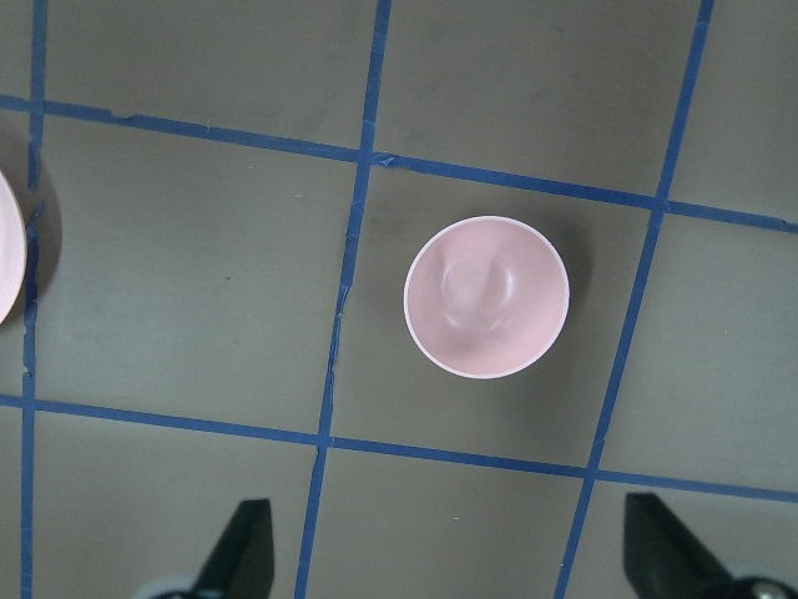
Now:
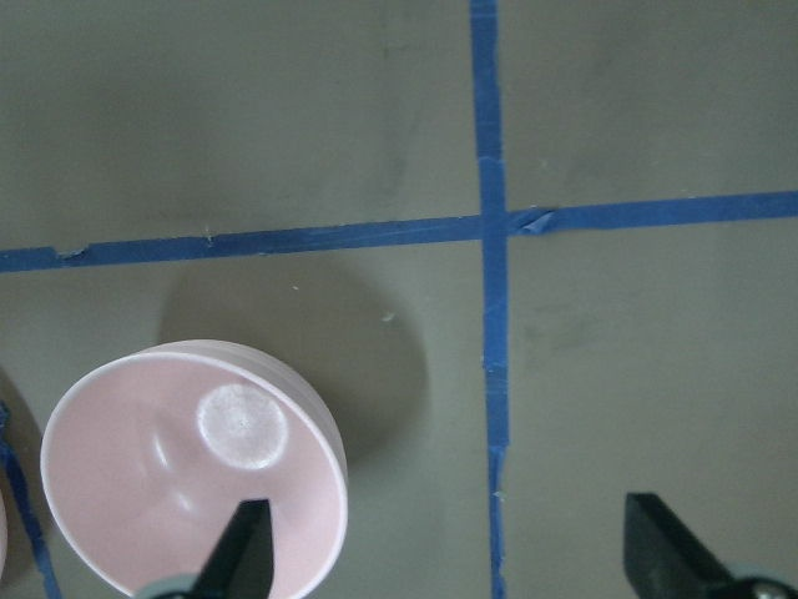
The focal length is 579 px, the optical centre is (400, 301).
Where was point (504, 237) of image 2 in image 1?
[369, 165]
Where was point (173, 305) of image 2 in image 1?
[175, 162]
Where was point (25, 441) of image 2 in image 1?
[48, 231]
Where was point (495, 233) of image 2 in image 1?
[365, 162]
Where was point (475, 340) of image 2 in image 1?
[344, 218]
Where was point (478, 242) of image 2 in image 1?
[355, 164]
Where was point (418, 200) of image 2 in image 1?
[328, 134]
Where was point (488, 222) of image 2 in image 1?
[362, 155]
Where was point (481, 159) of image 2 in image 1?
[364, 121]
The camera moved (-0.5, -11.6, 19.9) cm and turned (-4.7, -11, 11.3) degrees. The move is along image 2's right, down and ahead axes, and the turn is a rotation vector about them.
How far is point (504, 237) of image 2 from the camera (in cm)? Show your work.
In image 1: (369, 165)
Lens distortion: small
Without the rotation = (369, 165) rotated by (4.7, 11, -11.3) degrees = (449, 111)
Disparity in y = 111 − 237 = -126 px
Pixels from centre = 111 − 301 = -190 px
Depth = (focal length × move down − pixels from centre × move ahead) ÷ disparity = (579 × (-11.6) − (-190) × 19.9) ÷ (-126) = (-6716.4 − (-3781)) ÷ (-126) = -2935.4 ÷ (-126) = 23.3 cm
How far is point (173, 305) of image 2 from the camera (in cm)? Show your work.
In image 1: (175, 162)
Lens distortion: small
Without the rotation = (175, 162) rotated by (4.7, 11, -11.3) degrees = (266, 155)
Disparity in y = 155 − 305 = -150 px
Pixels from centre = 155 − 301 = -146 px
Depth = (focal length × move down − pixels from centre × move ahead) ÷ disparity = (579 × (-11.6) − (-146) × 19.9) ÷ (-150) = (-6716.4 − (-2905.4)) ÷ (-150) = -3811 ÷ (-150) = 25.4 cm
